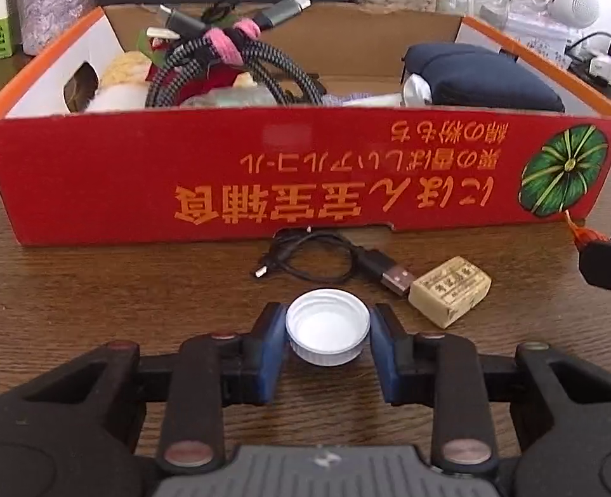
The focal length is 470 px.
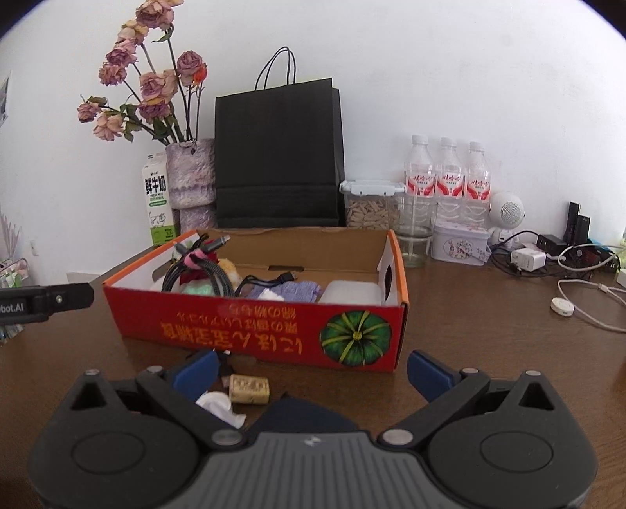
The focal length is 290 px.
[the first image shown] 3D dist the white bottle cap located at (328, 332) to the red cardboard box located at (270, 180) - 80mm.
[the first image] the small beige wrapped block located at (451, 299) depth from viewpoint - 186mm.
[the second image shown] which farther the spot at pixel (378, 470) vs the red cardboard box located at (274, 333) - The red cardboard box located at (274, 333).
